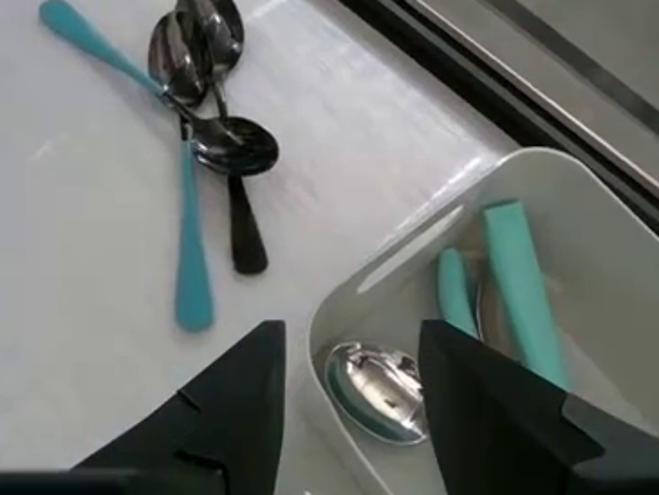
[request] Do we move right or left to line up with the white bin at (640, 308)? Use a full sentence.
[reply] In the photo, the white bin at (640, 308) is found to the right of the gripper.
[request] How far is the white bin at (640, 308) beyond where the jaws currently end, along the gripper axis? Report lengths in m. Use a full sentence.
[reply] The gripper's remaining advance to be level with the white bin at (640, 308) is 0.123 m.
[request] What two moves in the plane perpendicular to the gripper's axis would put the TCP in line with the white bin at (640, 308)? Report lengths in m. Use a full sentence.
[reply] The sideways and vertical offset from the gripper's axis to the white bin at (640, 308) is 0.124 m to the right and 0.050 m down.
